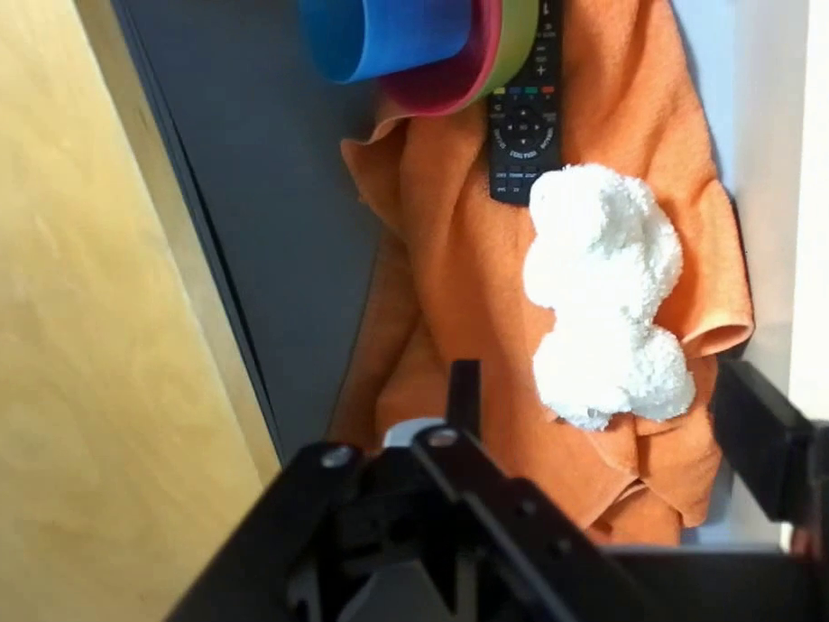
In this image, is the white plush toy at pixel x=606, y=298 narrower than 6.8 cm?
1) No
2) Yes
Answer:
1)
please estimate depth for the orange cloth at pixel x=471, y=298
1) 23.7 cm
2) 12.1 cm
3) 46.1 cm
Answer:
3)
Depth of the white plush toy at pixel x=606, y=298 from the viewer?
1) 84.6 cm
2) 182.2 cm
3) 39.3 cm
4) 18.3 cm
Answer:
3)
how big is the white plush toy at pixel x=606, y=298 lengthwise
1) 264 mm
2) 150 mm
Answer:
2)
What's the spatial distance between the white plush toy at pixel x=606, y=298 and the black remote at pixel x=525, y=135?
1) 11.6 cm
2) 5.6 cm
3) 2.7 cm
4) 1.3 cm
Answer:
1)
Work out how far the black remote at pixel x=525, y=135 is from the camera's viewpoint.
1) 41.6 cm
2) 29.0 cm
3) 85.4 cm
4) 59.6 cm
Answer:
1)
